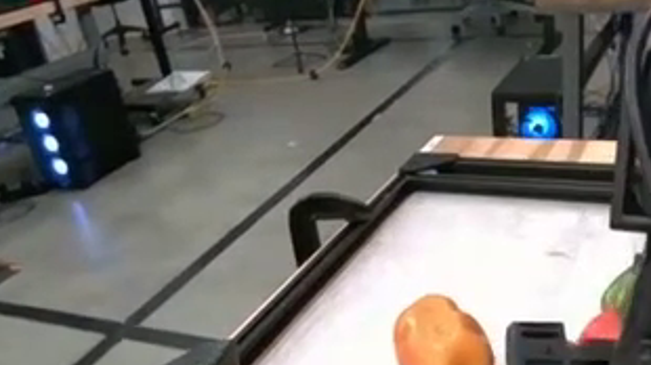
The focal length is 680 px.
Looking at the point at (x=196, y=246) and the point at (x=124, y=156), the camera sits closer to the point at (x=196, y=246).
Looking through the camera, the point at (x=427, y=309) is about 0.50 m away.
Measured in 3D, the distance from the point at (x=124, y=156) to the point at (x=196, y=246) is 1.18 m.
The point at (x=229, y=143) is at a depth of 3.55 m.
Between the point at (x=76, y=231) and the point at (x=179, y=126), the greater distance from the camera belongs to the point at (x=179, y=126).
